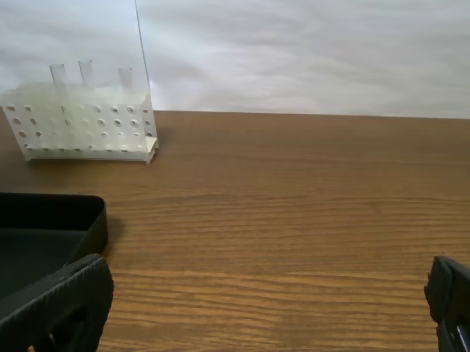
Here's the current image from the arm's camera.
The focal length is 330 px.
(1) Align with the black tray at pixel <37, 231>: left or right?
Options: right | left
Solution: left
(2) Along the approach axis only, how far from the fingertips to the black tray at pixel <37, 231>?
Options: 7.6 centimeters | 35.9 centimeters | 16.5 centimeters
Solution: 16.5 centimeters
